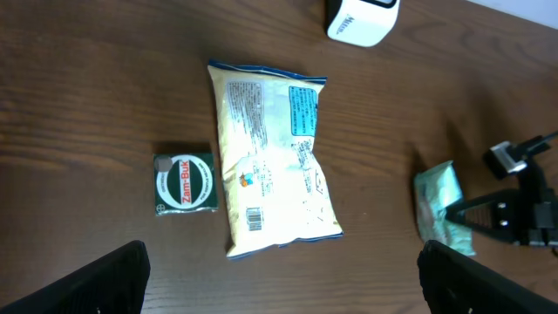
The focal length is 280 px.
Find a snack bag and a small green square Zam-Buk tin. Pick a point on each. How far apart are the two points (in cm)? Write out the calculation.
Snack bag: pixel (280, 208), depth ≈ 30.5 cm
Small green square Zam-Buk tin: pixel (185, 171), depth ≈ 29.5 cm
Gap in the image plane ≈ 10.7 cm
Depth gap = 30.5 − 29.5 = 1.0 cm
Distance = √(gap in the image plane² + depth gap²) = √(10.7² + 1.0²) = 10.7 cm
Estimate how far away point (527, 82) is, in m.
0.574
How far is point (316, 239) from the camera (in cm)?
32.7
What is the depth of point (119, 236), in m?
0.286
